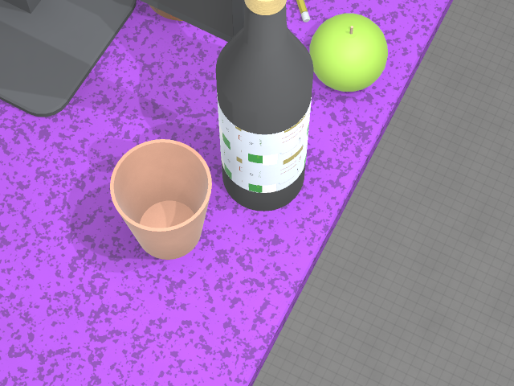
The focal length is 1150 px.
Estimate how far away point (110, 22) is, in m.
1.118
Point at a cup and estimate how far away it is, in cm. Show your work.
Position in the image: (162, 196)
Endpoints: (126, 223), (208, 168)
Span in the image = √((208 - 126)² + (223 - 168)²) = 99 px
Physical span ≈ 8.3 cm
Depth = focal length · physical span / span in the image = 1150 · 8.3 / 99 = 96.4 cm
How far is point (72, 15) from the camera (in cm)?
112.2
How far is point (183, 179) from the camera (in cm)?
101.0
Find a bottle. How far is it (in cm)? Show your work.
Position in the image: (263, 108)
Endpoints: (218, 105), (310, 105)
Span in the image = 310 - 218 = 92 px
Physical span ≈ 7.3 cm
Depth = focal length · physical span / span in the image = 1150 · 7.3 / 92 = 91.2 cm
